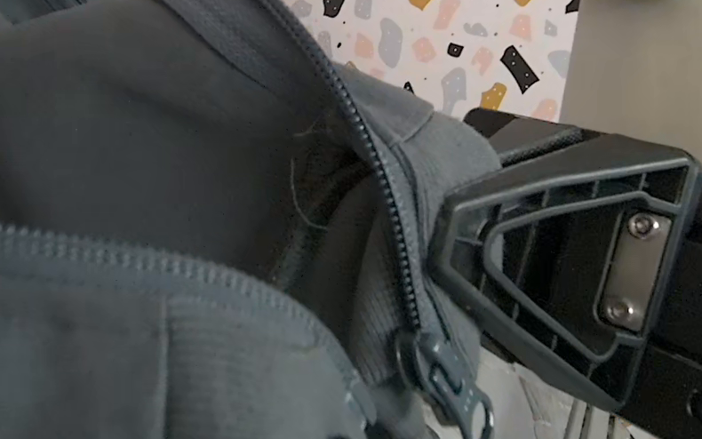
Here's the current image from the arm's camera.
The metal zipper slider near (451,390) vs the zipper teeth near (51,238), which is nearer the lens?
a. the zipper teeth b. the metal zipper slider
a

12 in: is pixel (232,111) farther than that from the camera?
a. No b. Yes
a

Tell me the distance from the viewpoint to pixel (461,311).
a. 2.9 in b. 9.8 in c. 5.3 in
c

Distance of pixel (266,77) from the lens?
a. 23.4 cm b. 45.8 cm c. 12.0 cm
c

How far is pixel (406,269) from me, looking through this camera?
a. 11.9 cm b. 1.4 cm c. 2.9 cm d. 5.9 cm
a

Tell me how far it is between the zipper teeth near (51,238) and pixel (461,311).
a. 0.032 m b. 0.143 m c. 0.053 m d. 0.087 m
d

